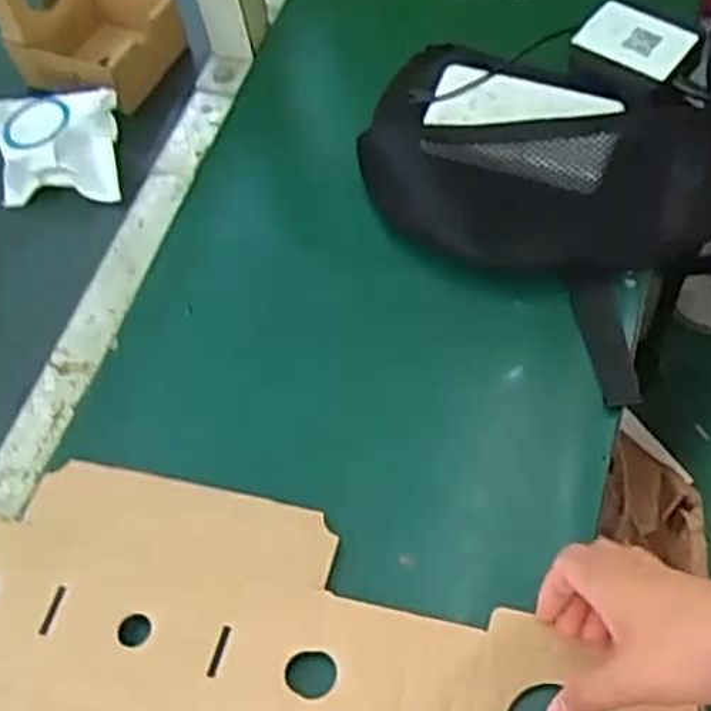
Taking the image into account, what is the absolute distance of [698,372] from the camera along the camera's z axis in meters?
1.353

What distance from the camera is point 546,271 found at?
1.967ft

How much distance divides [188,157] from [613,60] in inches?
13.30

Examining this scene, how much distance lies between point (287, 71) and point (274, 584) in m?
0.493

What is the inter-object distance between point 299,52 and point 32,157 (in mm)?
257

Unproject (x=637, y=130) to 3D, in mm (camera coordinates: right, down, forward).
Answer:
(195, -156, 613)

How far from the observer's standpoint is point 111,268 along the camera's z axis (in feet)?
2.233

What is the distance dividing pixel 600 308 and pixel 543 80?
19.3 cm

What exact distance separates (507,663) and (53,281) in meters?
0.475

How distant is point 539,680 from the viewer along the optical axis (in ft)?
1.540

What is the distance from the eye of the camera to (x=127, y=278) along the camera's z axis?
675 mm

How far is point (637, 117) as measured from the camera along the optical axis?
0.611 m

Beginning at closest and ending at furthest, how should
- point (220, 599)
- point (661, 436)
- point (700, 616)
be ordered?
1. point (700, 616)
2. point (220, 599)
3. point (661, 436)

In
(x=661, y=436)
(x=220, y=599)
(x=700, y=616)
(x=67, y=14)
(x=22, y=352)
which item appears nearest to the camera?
(x=700, y=616)

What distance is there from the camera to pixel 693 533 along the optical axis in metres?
1.227

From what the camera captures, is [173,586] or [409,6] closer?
[173,586]

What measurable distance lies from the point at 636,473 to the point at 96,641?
0.918 m

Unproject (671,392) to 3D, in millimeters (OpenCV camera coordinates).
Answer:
(486, 57, 1345)

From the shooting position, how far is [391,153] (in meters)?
0.649

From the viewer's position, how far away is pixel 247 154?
2.582ft

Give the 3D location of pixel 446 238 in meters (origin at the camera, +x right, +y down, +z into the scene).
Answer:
(0.066, -0.084, 0.639)

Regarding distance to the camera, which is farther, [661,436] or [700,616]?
[661,436]

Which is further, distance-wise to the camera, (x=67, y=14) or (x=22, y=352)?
(x=67, y=14)
